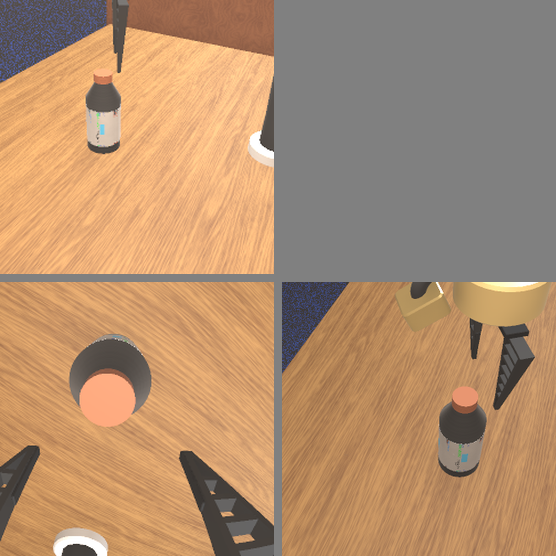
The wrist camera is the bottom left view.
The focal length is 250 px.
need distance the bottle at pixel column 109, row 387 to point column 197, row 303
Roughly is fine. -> approx. 17 centimeters
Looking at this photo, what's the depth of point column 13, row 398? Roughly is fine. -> approx. 26 centimeters
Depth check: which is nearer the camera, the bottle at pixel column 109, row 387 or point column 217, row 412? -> the bottle at pixel column 109, row 387
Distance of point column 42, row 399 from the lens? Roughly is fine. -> approx. 27 centimeters
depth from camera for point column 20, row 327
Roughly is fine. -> approx. 23 centimeters
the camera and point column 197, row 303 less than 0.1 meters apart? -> no
